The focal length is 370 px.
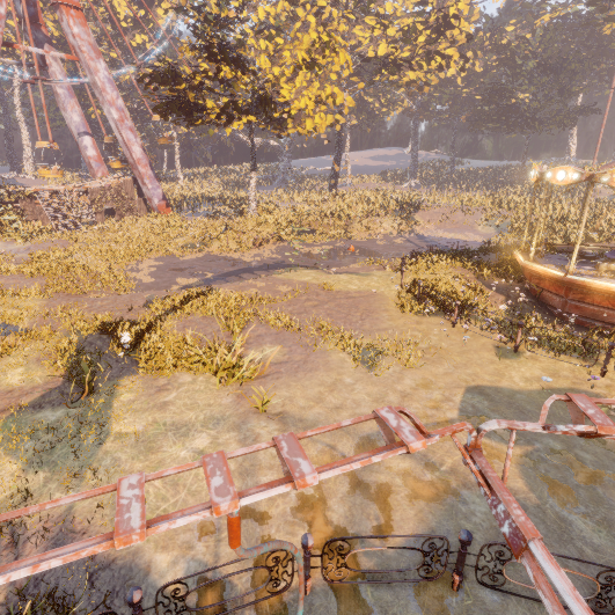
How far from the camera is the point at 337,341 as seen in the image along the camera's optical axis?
11025mm

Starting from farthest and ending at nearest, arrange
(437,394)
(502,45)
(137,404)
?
(502,45)
(437,394)
(137,404)

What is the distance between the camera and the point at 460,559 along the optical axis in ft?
16.6

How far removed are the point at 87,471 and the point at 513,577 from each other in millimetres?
6775

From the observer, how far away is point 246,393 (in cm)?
891

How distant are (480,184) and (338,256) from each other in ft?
146

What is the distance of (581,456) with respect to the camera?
7555 millimetres

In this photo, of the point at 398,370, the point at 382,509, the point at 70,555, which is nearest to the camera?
the point at 70,555

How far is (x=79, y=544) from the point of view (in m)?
1.26

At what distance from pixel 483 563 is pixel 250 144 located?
27.6 meters

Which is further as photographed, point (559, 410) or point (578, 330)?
point (578, 330)

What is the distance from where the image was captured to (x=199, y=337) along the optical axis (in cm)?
1150

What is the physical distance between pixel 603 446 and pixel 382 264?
1396cm

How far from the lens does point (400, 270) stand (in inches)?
716

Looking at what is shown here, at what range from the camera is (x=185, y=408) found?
8.31 m

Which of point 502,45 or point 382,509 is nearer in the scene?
point 382,509

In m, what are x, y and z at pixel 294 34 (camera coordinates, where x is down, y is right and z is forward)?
(-20.29, -0.98, 26.13)

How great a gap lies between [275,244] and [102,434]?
20432 millimetres

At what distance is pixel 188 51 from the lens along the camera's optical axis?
2527 cm

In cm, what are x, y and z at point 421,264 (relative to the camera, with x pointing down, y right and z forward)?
(-211, 537, 1786)

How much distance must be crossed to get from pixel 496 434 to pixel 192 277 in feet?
50.1

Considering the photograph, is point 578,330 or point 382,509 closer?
point 382,509

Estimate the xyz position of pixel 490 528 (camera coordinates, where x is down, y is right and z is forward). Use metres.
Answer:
(3.39, 2.81, 6.11)
